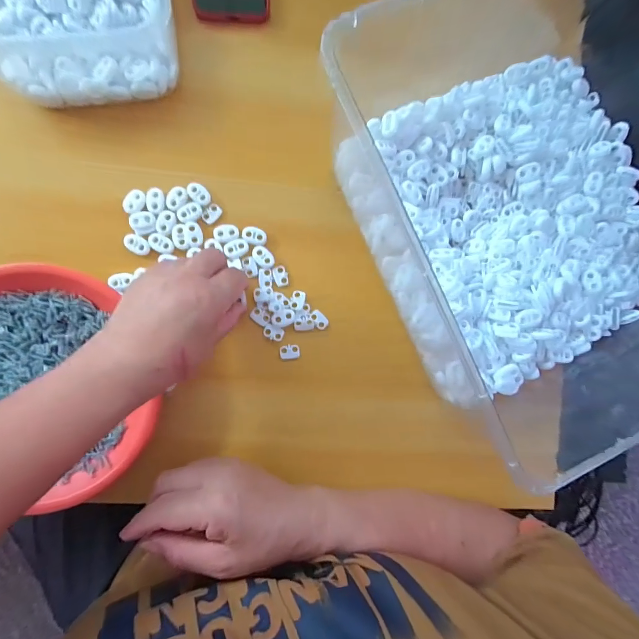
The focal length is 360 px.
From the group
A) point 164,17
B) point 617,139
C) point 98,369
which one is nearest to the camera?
point 98,369

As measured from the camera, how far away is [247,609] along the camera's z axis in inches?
9.32

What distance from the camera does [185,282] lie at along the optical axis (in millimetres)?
253

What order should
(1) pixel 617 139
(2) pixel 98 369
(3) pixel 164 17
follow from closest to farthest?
(2) pixel 98 369 < (3) pixel 164 17 < (1) pixel 617 139

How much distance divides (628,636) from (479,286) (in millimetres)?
249

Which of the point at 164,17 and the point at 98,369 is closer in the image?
the point at 98,369

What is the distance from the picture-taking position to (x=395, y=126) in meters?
0.311

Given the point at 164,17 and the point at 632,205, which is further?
the point at 632,205

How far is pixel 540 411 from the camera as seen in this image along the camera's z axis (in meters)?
0.338

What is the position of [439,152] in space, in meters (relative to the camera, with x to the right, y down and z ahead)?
(0.110, -0.153, 0.330)

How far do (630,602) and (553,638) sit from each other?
1206mm

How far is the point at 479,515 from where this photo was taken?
331 millimetres

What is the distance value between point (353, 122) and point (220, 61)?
0.231 meters

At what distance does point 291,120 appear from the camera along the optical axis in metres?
0.373

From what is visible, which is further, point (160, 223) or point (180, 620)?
point (160, 223)

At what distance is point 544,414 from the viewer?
0.344 meters

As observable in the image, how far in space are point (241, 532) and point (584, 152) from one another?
0.439 m

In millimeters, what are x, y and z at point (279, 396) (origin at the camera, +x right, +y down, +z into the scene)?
(-38, 73, 344)

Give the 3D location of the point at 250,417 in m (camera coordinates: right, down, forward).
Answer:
(-0.065, 0.092, 0.339)

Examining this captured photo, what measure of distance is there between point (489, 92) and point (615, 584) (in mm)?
1317

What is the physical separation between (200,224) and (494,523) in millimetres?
379

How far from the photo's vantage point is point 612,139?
34.3cm

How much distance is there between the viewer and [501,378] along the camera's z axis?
31.4 centimetres
